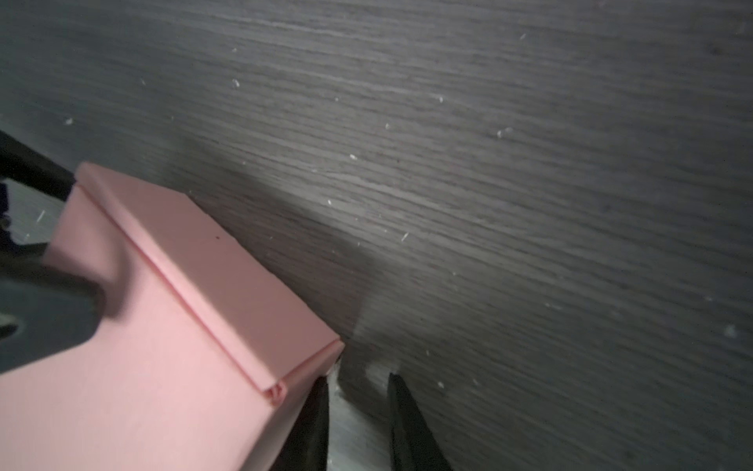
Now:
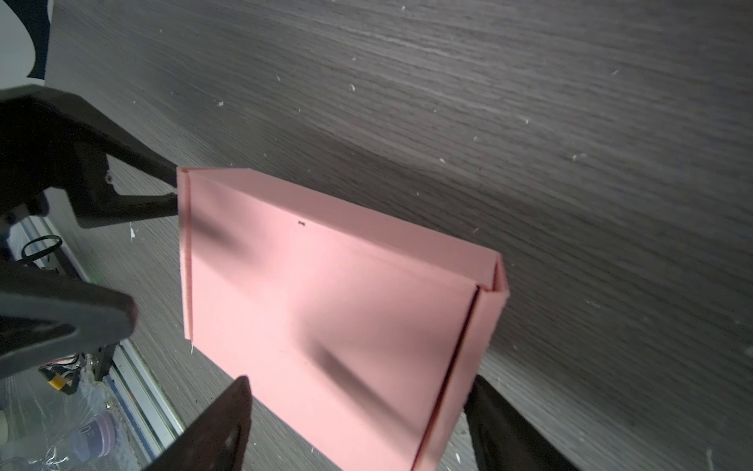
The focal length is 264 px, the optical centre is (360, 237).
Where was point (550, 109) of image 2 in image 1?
[464, 83]
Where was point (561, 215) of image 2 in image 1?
[498, 203]
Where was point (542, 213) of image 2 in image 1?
[477, 204]
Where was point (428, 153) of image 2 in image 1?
[335, 150]
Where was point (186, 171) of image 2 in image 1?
moved
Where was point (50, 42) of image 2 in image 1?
out of view
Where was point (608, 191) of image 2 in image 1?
[543, 168]
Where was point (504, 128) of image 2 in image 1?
[418, 110]
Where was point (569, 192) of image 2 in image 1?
[501, 175]
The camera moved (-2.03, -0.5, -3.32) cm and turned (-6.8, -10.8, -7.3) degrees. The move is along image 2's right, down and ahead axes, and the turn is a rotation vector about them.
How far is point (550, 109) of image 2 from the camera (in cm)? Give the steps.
Same point in image 1: (464, 83)
Lens distortion: small, but non-square pixels can throw off triangulation
Depth by eye ≈ 11.3 cm
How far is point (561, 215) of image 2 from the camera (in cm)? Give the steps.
Same point in image 1: (498, 203)
Lens distortion: small
Without the rotation = (498, 203) rotated by (6.8, 10.8, 7.3) degrees = (579, 188)
Shift in y = 188 − 215 = -27 px
Pixels from centre = 188 − 237 = -49 px
Depth = (focal length × move down − pixels from centre × move ahead) ÷ shift = (264 × (-0.5) − (-49) × (-3.32)) ÷ (-27) = (-132 − 162.68) ÷ (-27) = -294.68 ÷ (-27) = 10.9 cm
